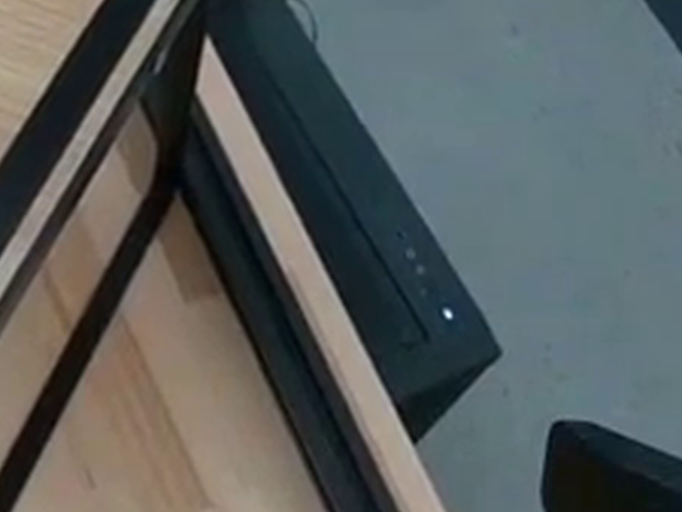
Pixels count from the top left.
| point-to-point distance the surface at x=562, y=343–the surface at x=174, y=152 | 40.7in |
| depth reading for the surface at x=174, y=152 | 15.2in |
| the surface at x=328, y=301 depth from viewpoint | 15.3in |
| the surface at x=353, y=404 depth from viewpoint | 14.5in |
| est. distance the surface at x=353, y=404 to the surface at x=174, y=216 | 4.2in |
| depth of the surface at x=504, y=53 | 59.8in |
